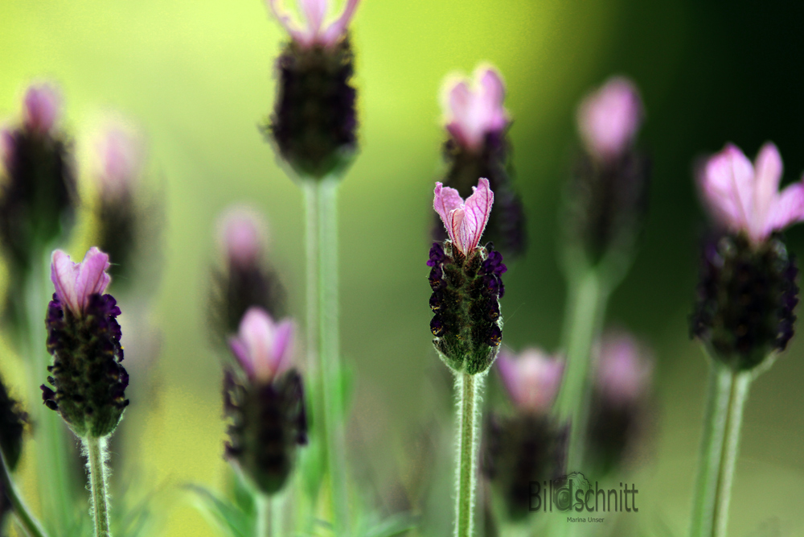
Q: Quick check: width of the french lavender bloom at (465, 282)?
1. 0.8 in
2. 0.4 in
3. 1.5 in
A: 2. 0.4 in
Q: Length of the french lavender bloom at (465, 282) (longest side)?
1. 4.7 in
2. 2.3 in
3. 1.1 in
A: 3. 1.1 in
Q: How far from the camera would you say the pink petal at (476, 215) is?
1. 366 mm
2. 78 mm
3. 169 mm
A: 3. 169 mm
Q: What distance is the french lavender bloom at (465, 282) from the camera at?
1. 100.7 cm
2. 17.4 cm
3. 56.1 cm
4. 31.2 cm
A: 2. 17.4 cm
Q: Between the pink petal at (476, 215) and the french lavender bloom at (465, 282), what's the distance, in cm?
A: 1.1 cm.
